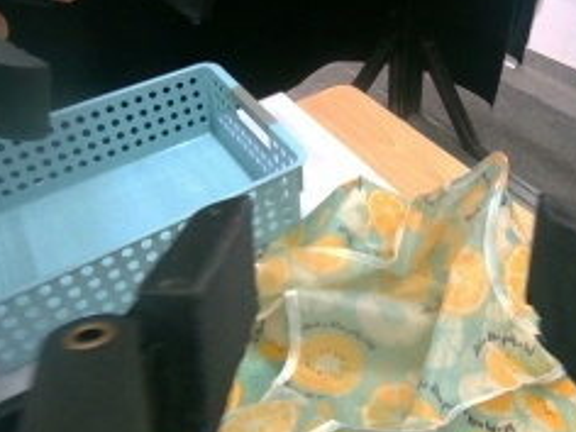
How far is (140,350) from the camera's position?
0.069 metres

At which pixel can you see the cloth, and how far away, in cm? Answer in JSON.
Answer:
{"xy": [403, 328], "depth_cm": 33.5}

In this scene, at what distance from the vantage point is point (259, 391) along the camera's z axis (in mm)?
359

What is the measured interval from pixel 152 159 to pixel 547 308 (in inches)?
21.25

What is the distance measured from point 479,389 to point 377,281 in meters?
0.099

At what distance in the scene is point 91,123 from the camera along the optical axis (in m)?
0.546

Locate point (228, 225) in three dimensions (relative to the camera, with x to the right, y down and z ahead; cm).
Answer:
(-0.9, 0.2, 8.9)

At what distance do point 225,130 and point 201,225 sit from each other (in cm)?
50.8

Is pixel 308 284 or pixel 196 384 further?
pixel 308 284

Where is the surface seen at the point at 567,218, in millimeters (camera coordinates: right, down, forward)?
(47, 0, 84)

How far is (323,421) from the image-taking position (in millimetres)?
276

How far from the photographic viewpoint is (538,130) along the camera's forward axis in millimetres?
1558

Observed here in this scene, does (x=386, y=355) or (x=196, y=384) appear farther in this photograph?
(x=386, y=355)

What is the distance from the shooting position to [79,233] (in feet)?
1.716

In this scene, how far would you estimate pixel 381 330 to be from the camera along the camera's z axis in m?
0.339

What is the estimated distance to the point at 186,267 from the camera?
76 mm

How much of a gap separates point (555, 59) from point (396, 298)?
1692 millimetres

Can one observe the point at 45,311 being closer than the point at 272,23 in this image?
Yes
